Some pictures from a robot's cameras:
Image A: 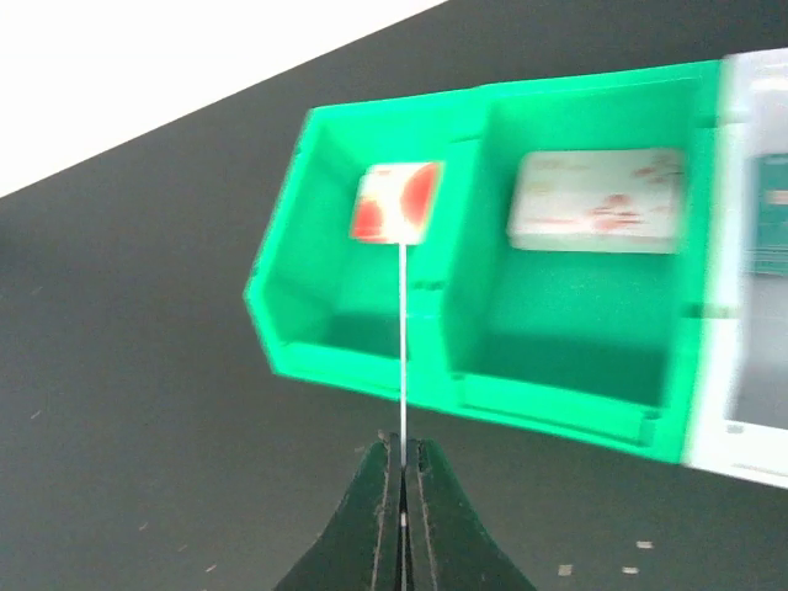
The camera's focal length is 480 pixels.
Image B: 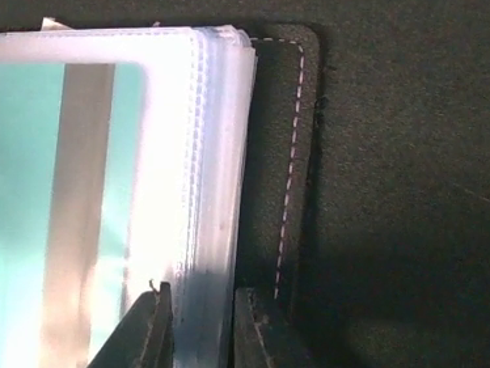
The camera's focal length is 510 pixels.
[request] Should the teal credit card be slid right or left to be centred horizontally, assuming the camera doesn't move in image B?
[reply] Right
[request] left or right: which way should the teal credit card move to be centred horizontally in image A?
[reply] Left
